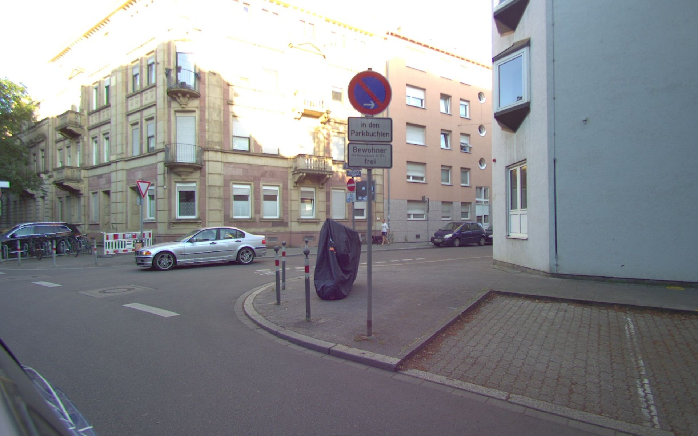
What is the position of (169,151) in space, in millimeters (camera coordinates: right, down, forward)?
(-8826, -3232, 18403)

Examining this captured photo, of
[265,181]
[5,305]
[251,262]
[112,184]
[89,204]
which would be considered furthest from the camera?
[89,204]

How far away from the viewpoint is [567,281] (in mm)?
8231

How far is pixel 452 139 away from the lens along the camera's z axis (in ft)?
93.9

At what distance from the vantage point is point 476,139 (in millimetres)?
30076

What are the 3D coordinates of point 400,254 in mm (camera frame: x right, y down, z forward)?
(2853, 1848, 18088)

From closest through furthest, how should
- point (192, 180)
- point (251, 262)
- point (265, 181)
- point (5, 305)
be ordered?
point (5, 305), point (251, 262), point (192, 180), point (265, 181)

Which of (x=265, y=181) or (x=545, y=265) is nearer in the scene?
(x=545, y=265)

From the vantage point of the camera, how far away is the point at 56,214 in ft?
90.7

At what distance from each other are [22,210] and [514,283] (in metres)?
40.5

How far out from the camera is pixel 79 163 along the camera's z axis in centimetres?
2534

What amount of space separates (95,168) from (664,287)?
2797 centimetres

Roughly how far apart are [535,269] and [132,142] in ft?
70.5

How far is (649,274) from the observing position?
24.8 feet

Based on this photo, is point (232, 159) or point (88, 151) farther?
point (88, 151)

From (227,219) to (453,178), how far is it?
699 inches

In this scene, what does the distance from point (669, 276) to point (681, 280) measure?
0.19m

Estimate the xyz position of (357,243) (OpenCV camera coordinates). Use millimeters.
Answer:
(295, 538, 7588)

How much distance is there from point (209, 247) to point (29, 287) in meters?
4.84

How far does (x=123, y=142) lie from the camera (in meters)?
21.2

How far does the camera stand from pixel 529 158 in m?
9.57

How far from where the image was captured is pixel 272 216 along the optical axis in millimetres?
20778

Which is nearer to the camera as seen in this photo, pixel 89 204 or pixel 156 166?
pixel 156 166
